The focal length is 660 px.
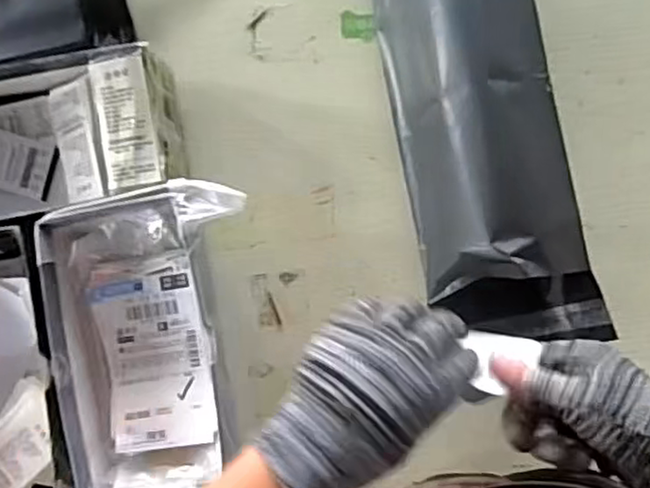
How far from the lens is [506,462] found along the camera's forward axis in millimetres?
480

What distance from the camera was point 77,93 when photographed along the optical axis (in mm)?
517

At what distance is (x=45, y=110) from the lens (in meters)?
0.533

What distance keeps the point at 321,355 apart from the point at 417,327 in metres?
0.054

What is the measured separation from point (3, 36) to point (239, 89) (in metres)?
0.181

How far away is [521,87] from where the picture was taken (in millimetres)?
445

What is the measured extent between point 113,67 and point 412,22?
210mm

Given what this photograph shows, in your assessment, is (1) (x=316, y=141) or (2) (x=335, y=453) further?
(1) (x=316, y=141)

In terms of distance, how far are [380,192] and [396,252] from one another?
48 millimetres

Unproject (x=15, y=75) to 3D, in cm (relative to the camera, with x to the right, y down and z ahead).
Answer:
(-22.5, -11.9, 50.7)

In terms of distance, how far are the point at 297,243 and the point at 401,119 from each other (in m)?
0.121

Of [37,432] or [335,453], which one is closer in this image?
[335,453]

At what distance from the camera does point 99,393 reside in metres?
0.506

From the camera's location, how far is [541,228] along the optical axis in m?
0.435

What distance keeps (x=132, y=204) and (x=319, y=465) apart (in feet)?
0.822

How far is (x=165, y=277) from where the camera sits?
502 mm

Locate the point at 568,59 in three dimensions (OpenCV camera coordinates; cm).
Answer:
(18.0, -13.3, 50.0)

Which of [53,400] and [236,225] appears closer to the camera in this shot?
[53,400]

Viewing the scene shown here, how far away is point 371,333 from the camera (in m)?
0.351

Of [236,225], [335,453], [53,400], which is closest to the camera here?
[335,453]

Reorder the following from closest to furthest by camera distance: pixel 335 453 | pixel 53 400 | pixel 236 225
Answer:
1. pixel 335 453
2. pixel 53 400
3. pixel 236 225

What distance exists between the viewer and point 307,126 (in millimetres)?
531

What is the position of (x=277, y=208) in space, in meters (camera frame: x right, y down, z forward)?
(-0.037, -0.025, 0.525)
